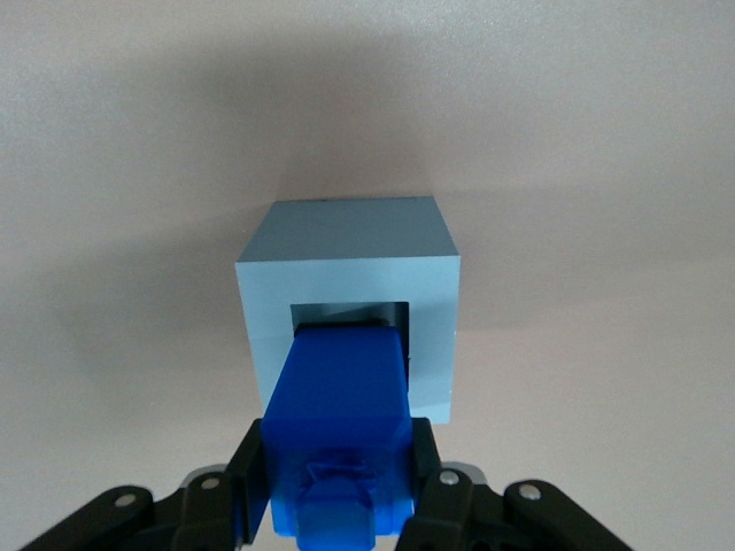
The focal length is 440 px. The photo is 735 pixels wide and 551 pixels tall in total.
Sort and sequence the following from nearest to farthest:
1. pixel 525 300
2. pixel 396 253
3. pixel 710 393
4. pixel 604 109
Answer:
pixel 396 253 → pixel 604 109 → pixel 525 300 → pixel 710 393

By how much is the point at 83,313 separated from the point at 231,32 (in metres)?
0.194

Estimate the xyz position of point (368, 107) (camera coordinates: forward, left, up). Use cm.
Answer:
(22.7, 0.2, 8.7)

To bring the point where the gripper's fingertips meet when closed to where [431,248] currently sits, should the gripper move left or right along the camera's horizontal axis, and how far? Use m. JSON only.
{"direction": "right", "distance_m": 0.034}

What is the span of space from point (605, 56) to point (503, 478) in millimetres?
297

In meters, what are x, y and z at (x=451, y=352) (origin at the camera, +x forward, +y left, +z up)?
(0.196, -0.035, -0.034)

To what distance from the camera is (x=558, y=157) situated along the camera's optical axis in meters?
0.239

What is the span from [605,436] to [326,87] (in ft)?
1.018

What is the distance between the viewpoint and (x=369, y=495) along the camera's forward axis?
0.431 ft

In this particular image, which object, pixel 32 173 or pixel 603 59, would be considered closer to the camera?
pixel 603 59

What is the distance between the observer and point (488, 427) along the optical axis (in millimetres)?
323

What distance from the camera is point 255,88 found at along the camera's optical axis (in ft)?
0.731

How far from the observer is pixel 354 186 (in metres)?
0.245

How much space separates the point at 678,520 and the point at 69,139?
1.706ft

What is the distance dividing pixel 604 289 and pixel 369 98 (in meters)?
0.184

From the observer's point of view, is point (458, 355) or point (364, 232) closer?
point (364, 232)

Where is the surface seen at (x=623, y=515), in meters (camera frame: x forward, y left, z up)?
(0.366, -0.209, -0.201)

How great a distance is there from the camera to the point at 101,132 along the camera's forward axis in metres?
0.231

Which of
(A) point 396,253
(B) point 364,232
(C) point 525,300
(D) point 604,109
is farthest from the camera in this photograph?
(C) point 525,300

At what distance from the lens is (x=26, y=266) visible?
26.4 centimetres

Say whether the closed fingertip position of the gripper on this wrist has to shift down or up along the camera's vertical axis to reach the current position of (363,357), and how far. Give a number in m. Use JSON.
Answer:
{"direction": "up", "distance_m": 0.021}

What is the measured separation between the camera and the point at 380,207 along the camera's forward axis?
235 millimetres

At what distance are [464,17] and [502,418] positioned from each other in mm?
257

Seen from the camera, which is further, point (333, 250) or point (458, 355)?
point (458, 355)

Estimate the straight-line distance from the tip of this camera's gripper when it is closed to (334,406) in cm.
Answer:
1.6

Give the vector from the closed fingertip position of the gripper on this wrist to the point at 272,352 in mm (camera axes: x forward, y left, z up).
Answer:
(41, 35, 19)

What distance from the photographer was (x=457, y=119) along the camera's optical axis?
23.0 cm
